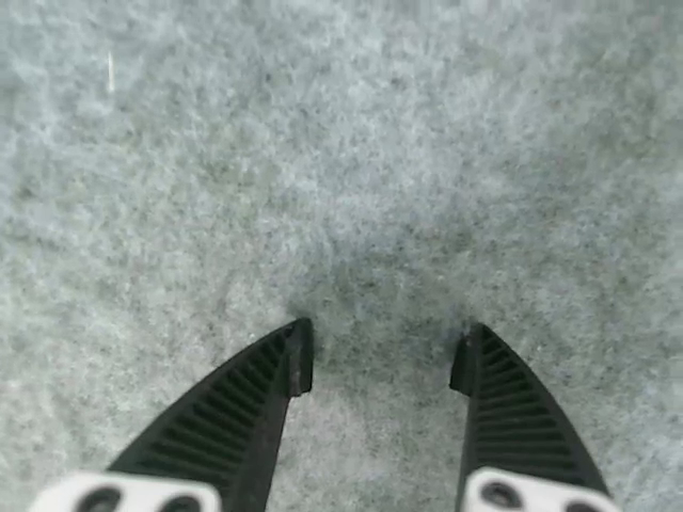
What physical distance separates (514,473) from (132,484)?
0.059m

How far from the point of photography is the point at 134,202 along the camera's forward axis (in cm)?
10.8

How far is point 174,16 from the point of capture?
0.326 feet

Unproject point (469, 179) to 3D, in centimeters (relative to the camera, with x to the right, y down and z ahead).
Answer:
(2.7, -1.8, 11.3)

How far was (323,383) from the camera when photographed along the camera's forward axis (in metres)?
0.124

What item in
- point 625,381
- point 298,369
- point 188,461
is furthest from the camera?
point 625,381

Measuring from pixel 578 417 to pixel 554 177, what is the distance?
0.066 meters

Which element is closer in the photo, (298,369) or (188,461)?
(188,461)

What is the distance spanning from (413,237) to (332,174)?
2.5 cm

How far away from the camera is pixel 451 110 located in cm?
10.8

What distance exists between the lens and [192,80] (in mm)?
103

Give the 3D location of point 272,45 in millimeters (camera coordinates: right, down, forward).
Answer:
(-17, -45, 102)

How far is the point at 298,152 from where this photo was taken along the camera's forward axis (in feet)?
0.355

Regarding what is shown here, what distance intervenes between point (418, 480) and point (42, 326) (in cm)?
10.4

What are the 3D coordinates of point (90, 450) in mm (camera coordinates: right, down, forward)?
(-67, 49, 123)

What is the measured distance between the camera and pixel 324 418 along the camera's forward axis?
0.126m

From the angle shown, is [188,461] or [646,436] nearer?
[188,461]

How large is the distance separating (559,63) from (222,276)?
91 mm

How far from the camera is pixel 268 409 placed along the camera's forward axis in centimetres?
9.1

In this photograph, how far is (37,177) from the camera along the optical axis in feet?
0.345

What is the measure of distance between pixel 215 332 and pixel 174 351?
0.011 m

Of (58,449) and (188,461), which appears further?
(58,449)

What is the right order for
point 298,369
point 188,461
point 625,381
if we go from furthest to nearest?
point 625,381
point 298,369
point 188,461
